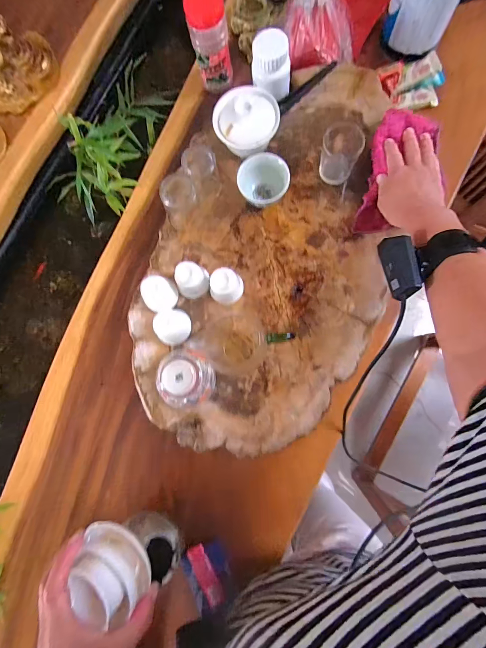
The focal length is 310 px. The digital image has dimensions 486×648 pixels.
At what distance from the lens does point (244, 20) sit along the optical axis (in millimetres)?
567

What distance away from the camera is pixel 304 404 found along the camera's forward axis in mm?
433

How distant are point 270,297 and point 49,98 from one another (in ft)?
1.96

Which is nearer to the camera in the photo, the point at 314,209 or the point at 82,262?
the point at 314,209

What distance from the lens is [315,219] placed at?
0.48 meters

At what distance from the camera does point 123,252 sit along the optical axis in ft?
1.80

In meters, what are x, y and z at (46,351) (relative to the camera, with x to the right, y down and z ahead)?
(-0.419, 0.058, 0.657)

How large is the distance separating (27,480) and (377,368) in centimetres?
106.8

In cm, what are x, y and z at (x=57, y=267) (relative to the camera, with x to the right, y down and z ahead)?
(-40.7, -12.3, 67.6)

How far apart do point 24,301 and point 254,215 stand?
20.84 inches

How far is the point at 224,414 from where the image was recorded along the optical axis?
0.44 metres

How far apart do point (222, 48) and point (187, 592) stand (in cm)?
83.6

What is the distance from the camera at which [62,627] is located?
0.27 meters

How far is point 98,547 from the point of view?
31.8 centimetres

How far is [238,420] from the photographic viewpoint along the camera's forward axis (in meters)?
0.44

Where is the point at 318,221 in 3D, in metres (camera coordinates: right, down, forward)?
(0.117, -0.158, 0.478)

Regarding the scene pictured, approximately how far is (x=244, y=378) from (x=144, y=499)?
0.25 metres

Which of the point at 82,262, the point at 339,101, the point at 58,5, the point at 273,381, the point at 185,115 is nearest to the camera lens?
the point at 273,381

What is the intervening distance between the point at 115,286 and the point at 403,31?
0.64m

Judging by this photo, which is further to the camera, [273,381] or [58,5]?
[58,5]

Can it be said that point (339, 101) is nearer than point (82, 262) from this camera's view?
Yes

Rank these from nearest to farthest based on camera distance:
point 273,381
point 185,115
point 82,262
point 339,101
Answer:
point 273,381 < point 339,101 < point 185,115 < point 82,262

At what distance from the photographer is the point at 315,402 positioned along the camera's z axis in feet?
1.41
